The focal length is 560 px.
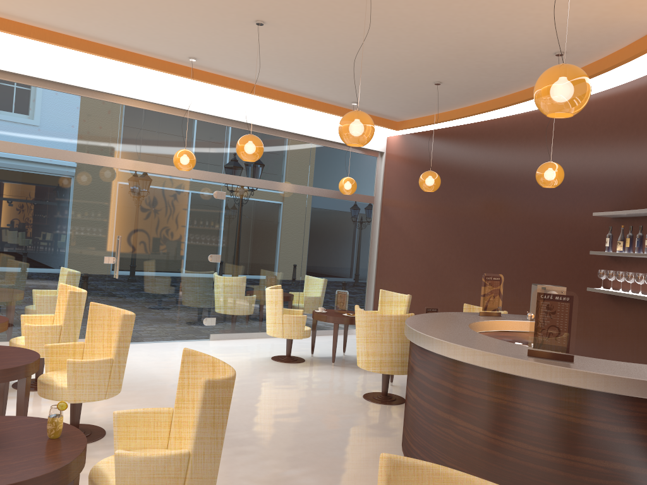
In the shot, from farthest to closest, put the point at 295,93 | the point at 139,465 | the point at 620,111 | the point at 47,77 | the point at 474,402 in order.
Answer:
the point at 295,93
the point at 47,77
the point at 620,111
the point at 474,402
the point at 139,465

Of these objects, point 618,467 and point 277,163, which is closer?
point 618,467

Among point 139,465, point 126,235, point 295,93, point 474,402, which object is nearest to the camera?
point 139,465

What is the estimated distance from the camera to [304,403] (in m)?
5.82

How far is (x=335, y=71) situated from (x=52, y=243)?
4.42 metres

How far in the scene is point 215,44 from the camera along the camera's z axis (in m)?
6.86

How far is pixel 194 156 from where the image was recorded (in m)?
7.44

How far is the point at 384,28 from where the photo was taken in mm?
5927

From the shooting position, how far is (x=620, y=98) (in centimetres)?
653

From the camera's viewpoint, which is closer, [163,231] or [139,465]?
[139,465]

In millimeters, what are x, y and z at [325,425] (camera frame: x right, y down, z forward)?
(20, 1695, 5191)

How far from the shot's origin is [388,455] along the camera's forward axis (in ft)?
5.97

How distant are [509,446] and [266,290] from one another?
4826mm

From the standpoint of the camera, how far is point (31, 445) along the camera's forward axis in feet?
8.23

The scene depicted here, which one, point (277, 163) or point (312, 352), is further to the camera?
point (277, 163)

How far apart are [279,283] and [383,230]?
93.1 inches

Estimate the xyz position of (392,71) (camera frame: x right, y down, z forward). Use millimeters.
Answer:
(902, -2248, 7370)

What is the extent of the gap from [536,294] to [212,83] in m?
6.12

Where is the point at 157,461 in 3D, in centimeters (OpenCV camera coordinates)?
(-75, 99, 252)

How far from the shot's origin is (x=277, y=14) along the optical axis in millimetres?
5785

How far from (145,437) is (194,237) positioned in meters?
5.69

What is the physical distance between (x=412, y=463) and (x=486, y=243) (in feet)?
23.5

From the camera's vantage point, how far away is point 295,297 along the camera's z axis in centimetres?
976
